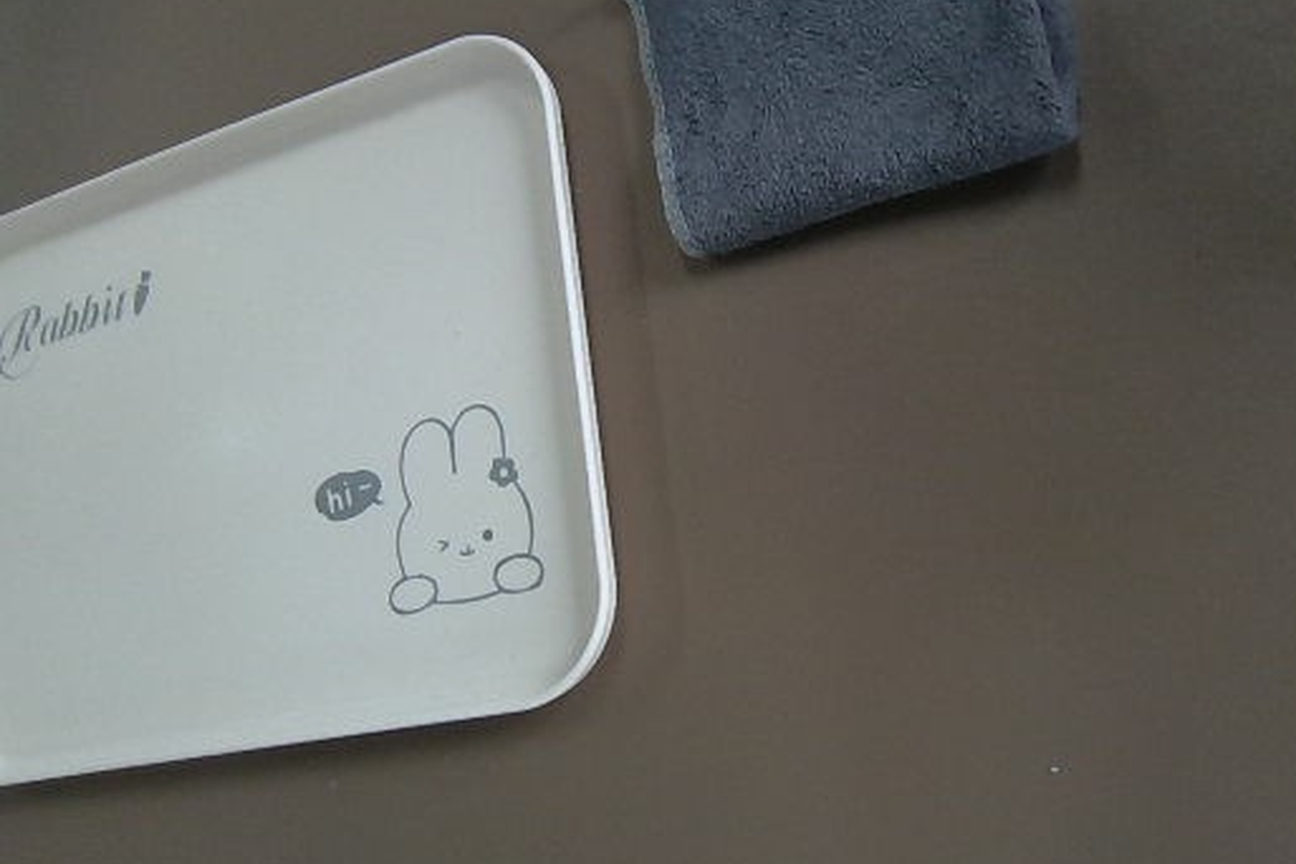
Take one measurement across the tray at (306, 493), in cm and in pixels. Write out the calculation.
Actual size ≈ 22.4 cm
Opposite edges: (240, 121), (315, 738)
Size in the image = √((315 - 240)² + (738 - 121)²) = 622 px
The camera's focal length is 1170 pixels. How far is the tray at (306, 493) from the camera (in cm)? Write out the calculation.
Depth = focal length · actual size / size in the image = 1170 · 22.4 / 622 = 42.1 cm
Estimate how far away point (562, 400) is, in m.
0.374
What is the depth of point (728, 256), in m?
0.359
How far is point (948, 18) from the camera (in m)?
0.330
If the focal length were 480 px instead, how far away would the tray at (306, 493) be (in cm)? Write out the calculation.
Depth = focal length · actual size / size in the image = 480 · 22.4 / 622 = 17.3 cm
